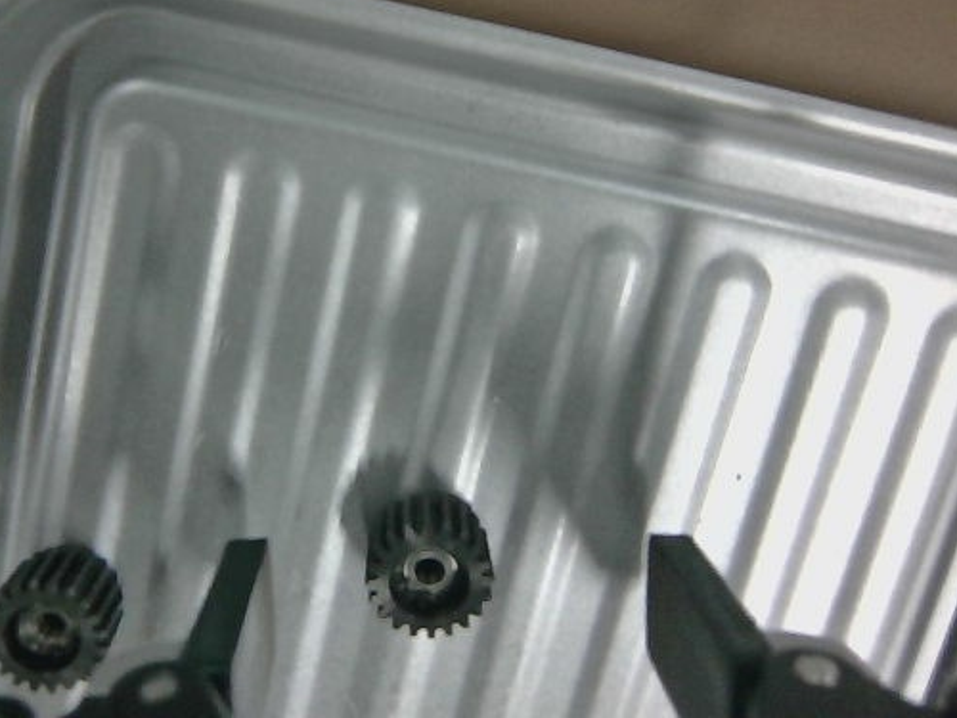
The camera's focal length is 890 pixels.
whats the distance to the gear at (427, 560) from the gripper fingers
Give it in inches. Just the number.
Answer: 0.5
